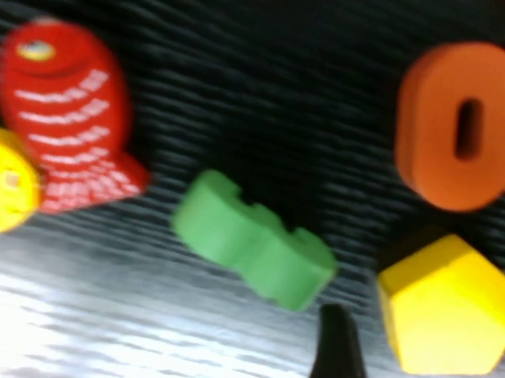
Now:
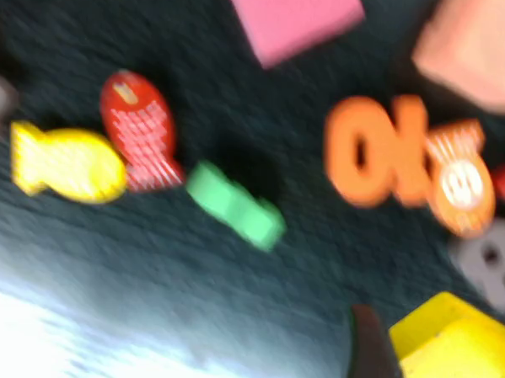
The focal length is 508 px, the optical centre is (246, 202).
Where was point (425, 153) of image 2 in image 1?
out of view
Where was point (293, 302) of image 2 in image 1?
hidden
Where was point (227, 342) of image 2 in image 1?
out of view
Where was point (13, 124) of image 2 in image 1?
out of view
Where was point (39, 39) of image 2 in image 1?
out of view
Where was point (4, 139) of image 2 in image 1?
out of view
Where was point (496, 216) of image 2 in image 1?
out of view
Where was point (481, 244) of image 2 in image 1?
out of view
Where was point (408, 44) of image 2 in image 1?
out of view
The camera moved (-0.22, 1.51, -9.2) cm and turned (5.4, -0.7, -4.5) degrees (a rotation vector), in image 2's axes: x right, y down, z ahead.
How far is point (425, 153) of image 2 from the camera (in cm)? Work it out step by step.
Match in image 1: out of view, so can't triangulate
Depth: about 22.3 cm
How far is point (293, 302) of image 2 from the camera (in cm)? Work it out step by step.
Match in image 1: hidden, so can't triangulate
Depth: about 24.4 cm
